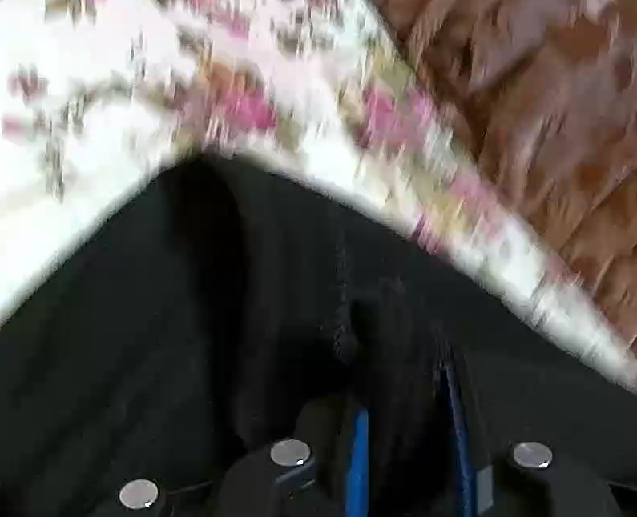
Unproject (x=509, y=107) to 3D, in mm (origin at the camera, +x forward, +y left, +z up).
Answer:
(444, -185, 150)

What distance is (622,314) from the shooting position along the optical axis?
1.701ft

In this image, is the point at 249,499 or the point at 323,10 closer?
the point at 249,499

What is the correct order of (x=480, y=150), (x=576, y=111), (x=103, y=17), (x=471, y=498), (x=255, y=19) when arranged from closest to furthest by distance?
(x=471, y=498) → (x=103, y=17) → (x=255, y=19) → (x=576, y=111) → (x=480, y=150)

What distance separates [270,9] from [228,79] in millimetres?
121

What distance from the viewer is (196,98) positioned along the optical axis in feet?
0.690

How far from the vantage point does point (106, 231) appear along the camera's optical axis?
0.133 meters

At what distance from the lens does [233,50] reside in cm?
25.2

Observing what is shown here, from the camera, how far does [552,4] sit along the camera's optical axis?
1.204 ft

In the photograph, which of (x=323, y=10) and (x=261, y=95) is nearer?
(x=261, y=95)

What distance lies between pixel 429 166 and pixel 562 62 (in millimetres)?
183

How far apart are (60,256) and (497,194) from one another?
0.422 metres

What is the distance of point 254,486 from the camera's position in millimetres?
74

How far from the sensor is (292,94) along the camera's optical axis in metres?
0.276

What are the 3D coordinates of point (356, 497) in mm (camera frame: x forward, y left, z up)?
(76, -5, -40)

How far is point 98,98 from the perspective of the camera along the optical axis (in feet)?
0.533

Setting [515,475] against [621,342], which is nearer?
[515,475]

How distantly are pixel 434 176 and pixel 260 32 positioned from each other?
0.167 metres

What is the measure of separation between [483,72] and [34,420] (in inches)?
18.22

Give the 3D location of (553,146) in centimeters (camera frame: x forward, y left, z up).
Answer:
(45.0, -23.6, 11.5)

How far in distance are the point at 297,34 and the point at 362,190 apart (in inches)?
5.58

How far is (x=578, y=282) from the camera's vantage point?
544 millimetres

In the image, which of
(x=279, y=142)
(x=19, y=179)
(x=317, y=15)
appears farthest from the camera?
(x=317, y=15)
